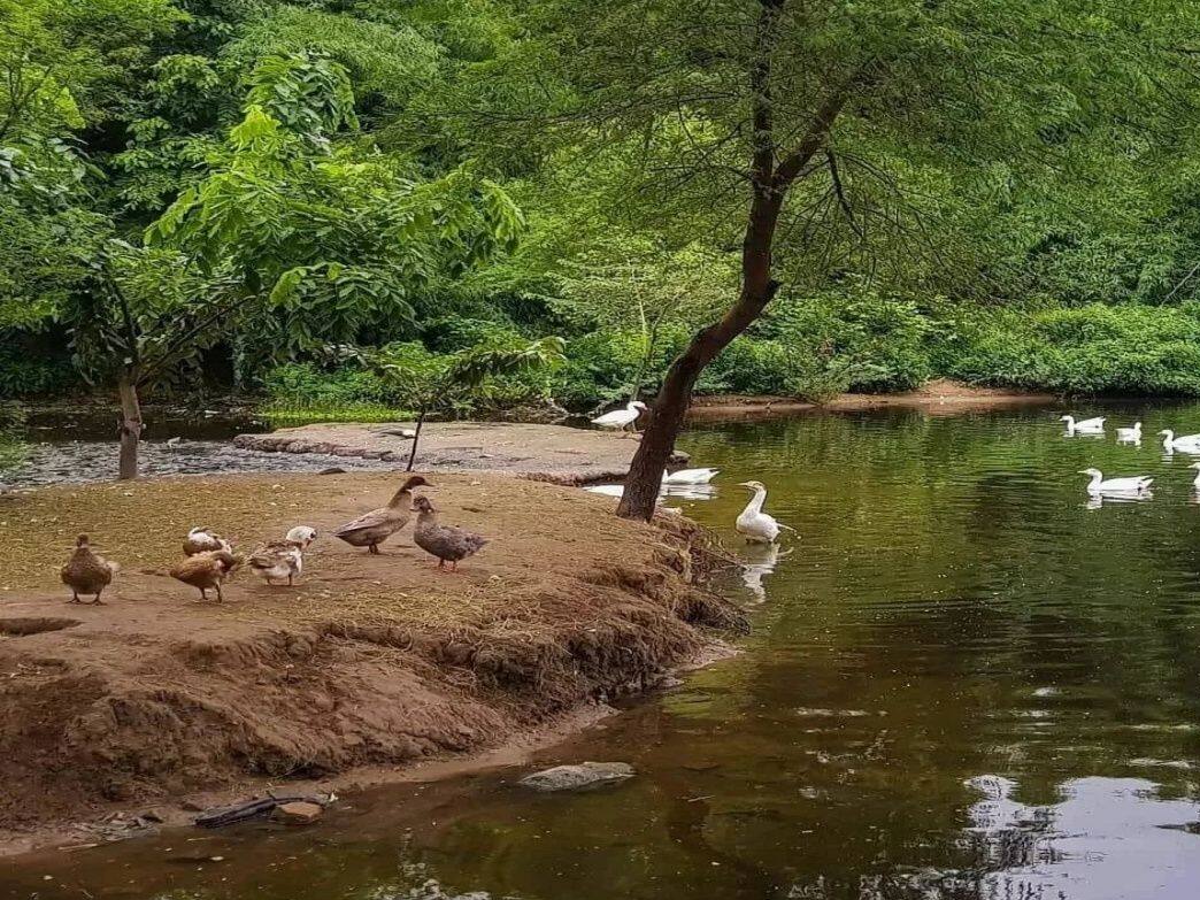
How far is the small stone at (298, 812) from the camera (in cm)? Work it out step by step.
Endpoints: (273, 812), (323, 812)
Physical size ≈ 25.6 cm
Size in pixels = 323 − 273 = 50 px
Focal length ≈ 1450 px
Depth = focal length × physical size / size in pixels = 1450 × 25.6 / 50 = 742.4 cm
